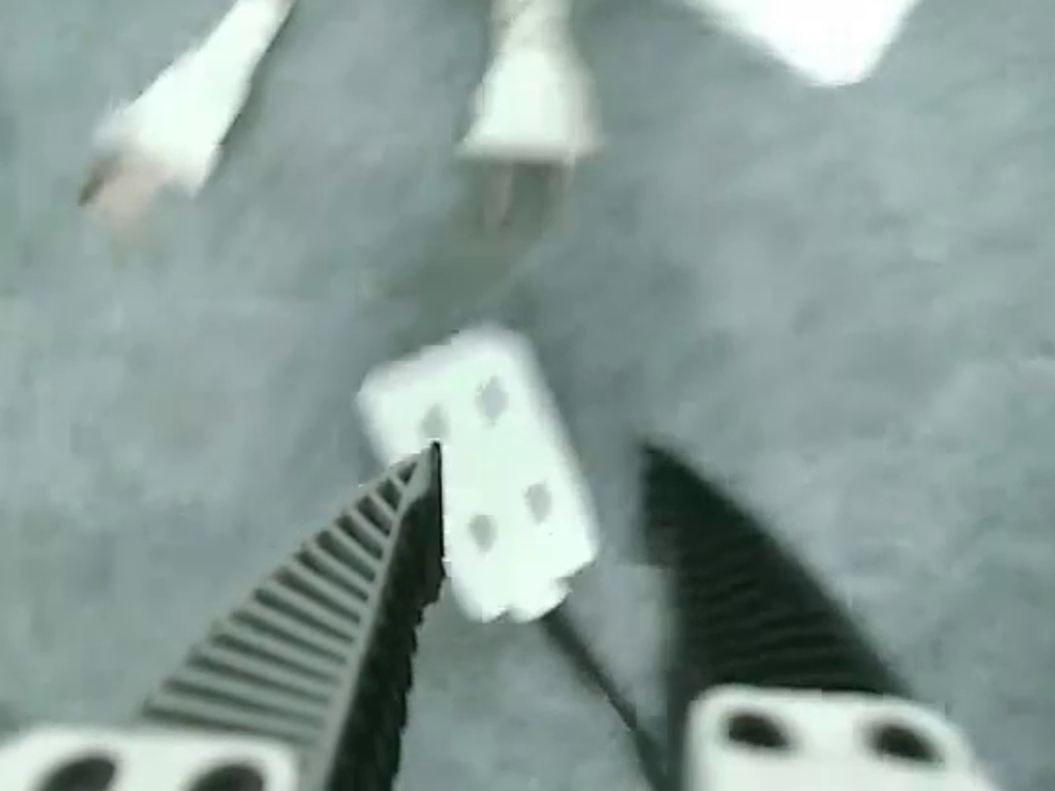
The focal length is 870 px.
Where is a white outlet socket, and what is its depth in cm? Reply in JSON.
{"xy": [479, 471], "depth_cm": 15.6}
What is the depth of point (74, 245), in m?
0.154
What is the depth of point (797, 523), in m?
0.191
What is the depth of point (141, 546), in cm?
15.6
